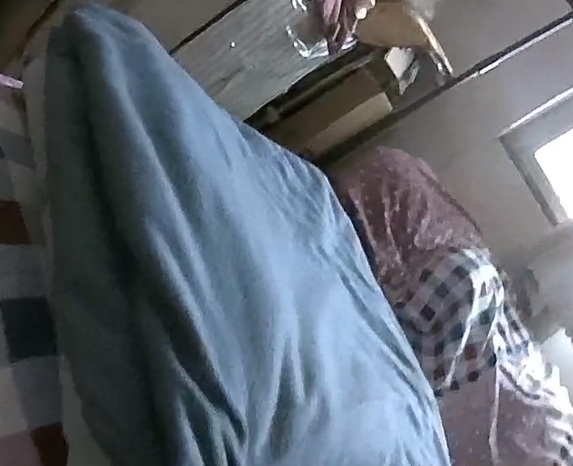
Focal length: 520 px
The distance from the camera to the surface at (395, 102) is 138 centimetres.
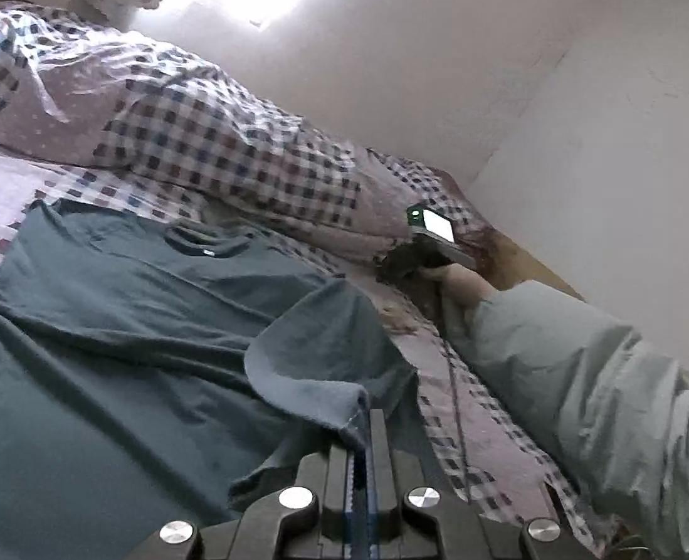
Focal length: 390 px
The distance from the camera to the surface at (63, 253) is 35 centimetres.
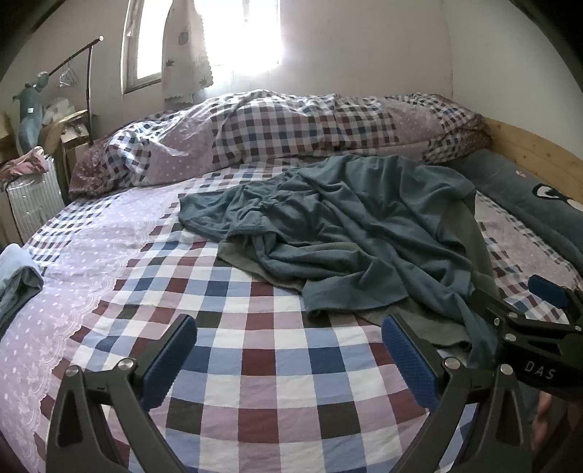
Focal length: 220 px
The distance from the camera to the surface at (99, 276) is 24 centimetres.
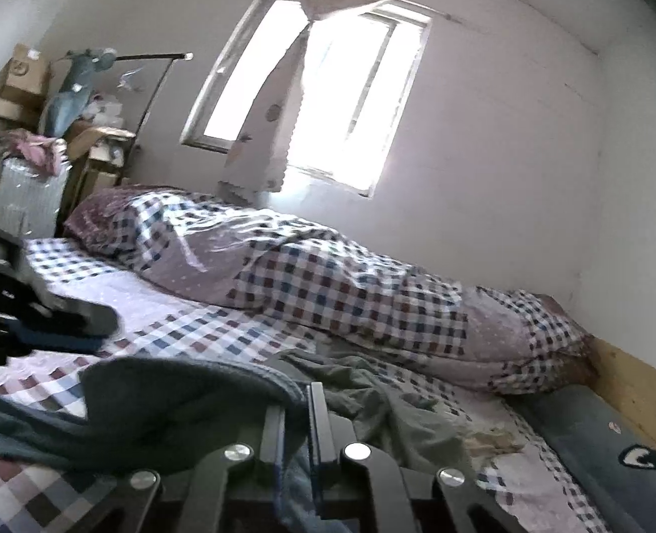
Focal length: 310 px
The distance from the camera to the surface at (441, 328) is 80 centimetres.
